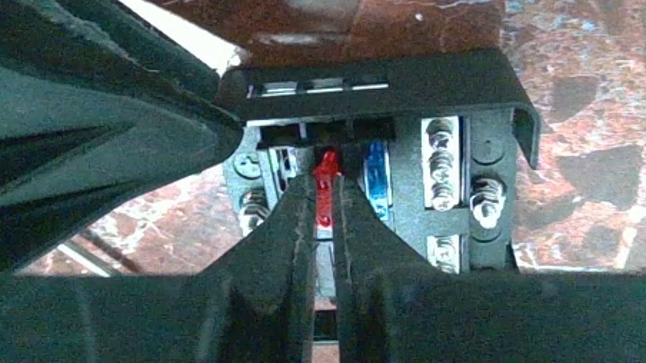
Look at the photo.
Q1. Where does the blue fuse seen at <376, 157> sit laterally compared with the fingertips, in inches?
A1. 0.7 right

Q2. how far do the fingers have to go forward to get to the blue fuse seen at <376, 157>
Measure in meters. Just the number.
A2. 0.006

